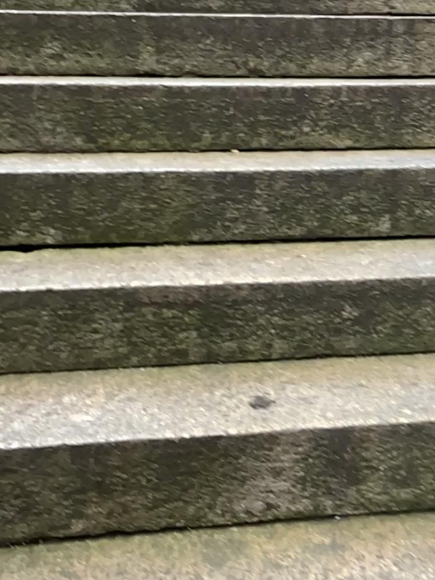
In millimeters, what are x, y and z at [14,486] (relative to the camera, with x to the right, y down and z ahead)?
(-311, 302, 1410)

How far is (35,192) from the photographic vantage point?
194 centimetres

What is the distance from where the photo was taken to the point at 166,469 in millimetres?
1433

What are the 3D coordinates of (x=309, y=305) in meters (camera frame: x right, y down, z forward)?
(0.18, 0.03, 1.72)

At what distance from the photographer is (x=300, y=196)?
1983 millimetres

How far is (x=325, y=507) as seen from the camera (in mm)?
1470

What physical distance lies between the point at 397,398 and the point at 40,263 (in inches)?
30.0

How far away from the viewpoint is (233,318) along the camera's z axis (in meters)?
1.71

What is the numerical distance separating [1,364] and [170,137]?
75 cm

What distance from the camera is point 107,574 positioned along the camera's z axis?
53.3 inches

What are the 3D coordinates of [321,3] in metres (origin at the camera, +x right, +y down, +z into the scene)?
(0.32, -0.88, 2.72)

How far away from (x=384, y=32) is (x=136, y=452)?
165cm

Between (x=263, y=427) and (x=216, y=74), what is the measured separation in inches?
46.3

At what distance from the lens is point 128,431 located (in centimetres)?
146

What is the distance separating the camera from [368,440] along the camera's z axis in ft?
4.79

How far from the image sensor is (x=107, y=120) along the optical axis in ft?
7.19
